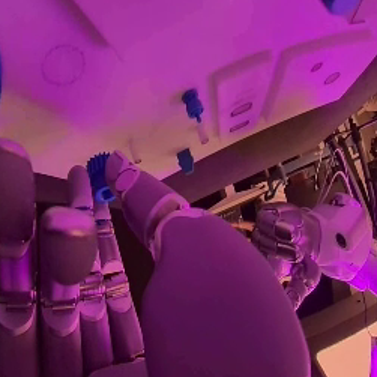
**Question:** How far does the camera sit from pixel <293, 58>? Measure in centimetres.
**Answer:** I'd estimate 16 centimetres.

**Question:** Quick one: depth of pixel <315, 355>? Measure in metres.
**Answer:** Looks like 1.76 metres.

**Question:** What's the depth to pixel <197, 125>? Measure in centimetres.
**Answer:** I'd estimate 22 centimetres.

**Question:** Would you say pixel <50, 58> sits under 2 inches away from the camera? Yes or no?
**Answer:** No

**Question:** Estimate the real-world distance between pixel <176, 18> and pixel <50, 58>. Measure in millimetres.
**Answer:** ~65 millimetres

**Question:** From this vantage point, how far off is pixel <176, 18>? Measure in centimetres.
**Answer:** It's 10 centimetres away.

